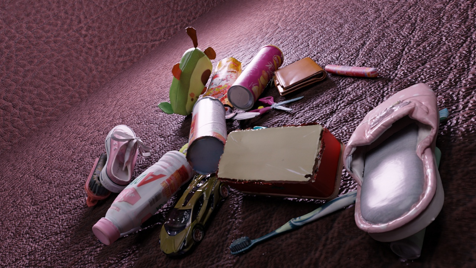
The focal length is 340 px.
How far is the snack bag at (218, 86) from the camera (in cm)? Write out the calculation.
Edge pixels: (232, 57), (227, 114)
Physical size parallel to the image plane: about 16.0 cm
Size in pixels = sqrt((232 - 227)^2 + (114 - 57)^2) = 57 px
Distance = focal length * physical size / size in pixels = 340 * 16.0 / 57 = 95.4 cm
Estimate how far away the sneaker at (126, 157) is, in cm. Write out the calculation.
Edge pixels: (138, 137), (101, 185)
Physical size parallel to the image plane: about 14.5 cm
Size in pixels = sqrt((138 - 101)^2 + (185 - 137)^2) = 61 px
Distance = focal length * physical size / size in pixels = 340 * 14.5 / 61 = 80.8 cm
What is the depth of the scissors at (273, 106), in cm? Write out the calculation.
Edge pixels: (249, 111), (303, 96)
Physical size parallel to the image plane: about 12.1 cm
Size in pixels = sqrt((303 - 249)^2 + (111 - 96)^2) = 56 px
Distance = focal length * physical size / size in pixels = 340 * 12.1 / 56 = 73.5 cm
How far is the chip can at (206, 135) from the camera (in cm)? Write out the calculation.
Edge pixels: (212, 97), (201, 174)
Physical size parallel to the image plane: about 14.3 cm
Size in pixels = sqrt((212 - 201)^2 + (174 - 97)^2) = 78 px
Distance = focal length * physical size / size in pixels = 340 * 14.3 / 78 = 62.3 cm
